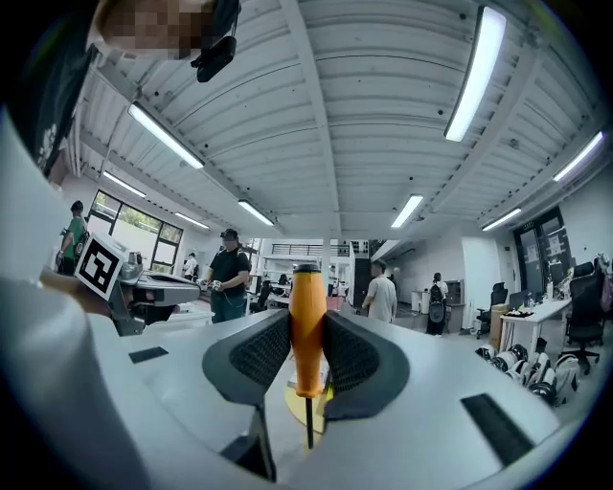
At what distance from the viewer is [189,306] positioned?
119.4cm

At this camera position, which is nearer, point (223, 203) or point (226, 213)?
point (223, 203)

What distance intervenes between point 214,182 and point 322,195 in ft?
6.88

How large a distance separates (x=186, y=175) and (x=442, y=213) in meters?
5.57

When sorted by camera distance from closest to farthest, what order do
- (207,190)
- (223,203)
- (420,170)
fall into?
1. (420,170)
2. (207,190)
3. (223,203)

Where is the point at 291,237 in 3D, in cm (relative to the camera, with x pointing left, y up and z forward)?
(55.4, 13.0, 524.8)

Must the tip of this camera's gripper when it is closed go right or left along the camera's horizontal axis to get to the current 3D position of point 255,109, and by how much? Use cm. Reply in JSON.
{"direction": "left", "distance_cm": 56.2}

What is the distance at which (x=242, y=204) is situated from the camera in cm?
270.1

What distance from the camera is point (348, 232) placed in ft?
14.99

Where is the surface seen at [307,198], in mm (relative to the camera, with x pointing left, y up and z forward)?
(-21, 913, 3028)

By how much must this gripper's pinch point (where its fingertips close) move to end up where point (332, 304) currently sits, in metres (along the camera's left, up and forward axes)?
(-0.706, -1.663, 3.612)

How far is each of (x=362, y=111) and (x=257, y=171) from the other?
182.5cm

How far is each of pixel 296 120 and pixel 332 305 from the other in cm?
397.2

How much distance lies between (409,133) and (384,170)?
27.78 inches

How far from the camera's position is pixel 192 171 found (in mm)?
2218

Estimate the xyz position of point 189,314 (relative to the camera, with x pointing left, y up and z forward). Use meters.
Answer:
(1.086, -0.675, 1.045)

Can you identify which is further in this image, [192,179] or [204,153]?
[192,179]

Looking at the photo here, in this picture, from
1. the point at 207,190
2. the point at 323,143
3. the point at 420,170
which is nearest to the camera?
the point at 323,143

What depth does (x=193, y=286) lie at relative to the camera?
0.21 m

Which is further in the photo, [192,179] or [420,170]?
[192,179]

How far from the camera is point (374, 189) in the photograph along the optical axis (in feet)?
7.90

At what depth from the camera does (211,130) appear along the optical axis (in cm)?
144.1

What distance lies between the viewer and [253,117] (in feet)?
4.34

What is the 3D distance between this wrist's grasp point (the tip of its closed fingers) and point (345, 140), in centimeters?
202.5

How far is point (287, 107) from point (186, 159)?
1.46 meters

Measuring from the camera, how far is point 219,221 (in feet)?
15.46

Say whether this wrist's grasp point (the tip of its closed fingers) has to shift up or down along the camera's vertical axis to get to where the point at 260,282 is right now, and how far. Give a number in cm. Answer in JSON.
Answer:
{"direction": "down", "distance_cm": 101.1}
